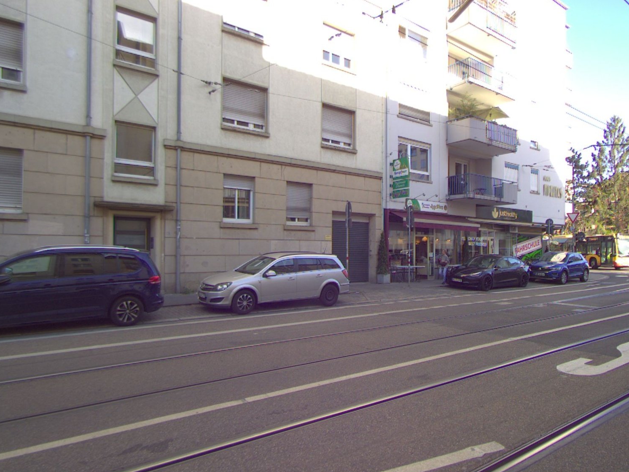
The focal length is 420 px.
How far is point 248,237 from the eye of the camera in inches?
595

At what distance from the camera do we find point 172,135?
1371 cm

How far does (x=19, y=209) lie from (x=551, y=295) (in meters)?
15.4

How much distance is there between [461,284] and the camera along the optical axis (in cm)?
1727

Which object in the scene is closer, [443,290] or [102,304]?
[102,304]

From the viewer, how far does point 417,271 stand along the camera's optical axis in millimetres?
21928

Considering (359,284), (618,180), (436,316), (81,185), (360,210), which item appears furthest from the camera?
(618,180)

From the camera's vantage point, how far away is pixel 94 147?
12499mm

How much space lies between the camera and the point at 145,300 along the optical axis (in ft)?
31.0

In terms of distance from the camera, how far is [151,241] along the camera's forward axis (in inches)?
528

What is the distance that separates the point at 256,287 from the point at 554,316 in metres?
7.15

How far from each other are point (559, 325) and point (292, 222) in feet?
34.5

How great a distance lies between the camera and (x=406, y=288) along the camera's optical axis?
15324mm

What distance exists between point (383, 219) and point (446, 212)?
4.64m

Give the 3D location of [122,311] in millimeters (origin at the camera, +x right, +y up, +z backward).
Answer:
(-4090, -1562, -9221)

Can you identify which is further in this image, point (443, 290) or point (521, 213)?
point (521, 213)

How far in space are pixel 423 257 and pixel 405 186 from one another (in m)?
4.90

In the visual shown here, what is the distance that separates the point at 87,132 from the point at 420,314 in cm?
1044

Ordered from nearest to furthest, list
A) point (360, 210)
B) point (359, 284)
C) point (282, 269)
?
1. point (282, 269)
2. point (359, 284)
3. point (360, 210)

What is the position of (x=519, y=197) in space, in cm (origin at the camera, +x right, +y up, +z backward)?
(1283, 231, -2514)

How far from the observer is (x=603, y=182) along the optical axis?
59275 millimetres

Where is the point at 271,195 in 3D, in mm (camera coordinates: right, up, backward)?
(-1568, 1456, -15625)

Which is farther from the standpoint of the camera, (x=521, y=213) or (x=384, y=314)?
(x=521, y=213)
